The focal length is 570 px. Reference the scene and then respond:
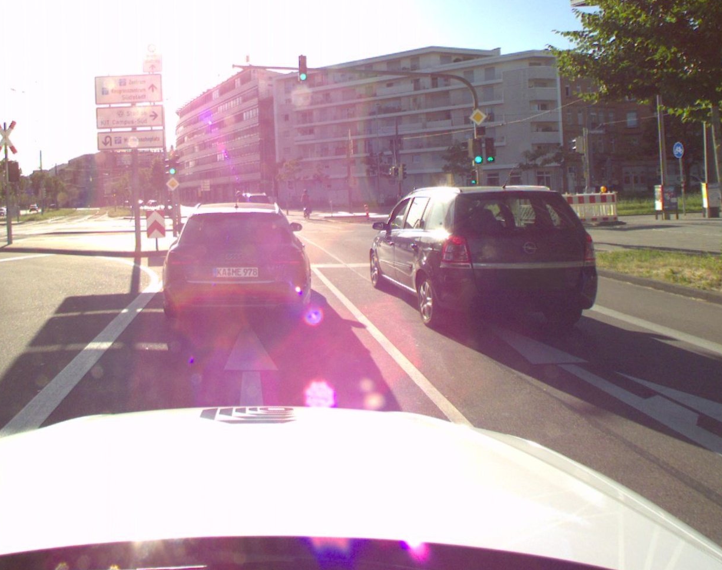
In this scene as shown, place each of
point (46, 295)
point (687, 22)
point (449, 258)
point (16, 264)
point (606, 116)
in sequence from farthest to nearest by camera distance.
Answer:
point (606, 116) → point (16, 264) → point (687, 22) → point (46, 295) → point (449, 258)

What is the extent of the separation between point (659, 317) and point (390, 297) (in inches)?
126

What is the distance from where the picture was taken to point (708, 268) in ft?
34.2

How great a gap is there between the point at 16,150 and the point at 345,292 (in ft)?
51.7

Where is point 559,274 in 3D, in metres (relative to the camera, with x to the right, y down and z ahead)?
(1.89, -0.16, 6.36)

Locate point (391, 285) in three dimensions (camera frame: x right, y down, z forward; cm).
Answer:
(38, -3, 950)

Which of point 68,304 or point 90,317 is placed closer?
point 90,317

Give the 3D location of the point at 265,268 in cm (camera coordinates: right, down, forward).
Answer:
(-111, -18, 636)

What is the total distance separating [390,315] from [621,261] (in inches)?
252

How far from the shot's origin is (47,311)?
24.0ft

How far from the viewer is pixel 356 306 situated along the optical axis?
8001mm

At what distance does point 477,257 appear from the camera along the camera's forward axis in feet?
20.5

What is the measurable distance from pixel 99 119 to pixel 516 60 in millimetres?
72748

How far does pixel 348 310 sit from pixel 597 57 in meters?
7.25

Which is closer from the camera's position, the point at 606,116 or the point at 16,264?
the point at 16,264

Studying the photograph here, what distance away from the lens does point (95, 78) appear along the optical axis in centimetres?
1469

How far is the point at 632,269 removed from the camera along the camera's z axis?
11122 mm

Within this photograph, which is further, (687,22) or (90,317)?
(687,22)

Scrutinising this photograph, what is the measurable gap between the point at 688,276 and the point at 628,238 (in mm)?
6027

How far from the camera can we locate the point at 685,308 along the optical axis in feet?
27.8

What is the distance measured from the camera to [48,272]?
11.1 metres

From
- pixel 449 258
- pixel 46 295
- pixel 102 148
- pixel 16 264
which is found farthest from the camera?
pixel 102 148

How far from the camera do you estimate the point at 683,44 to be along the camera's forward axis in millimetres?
9368
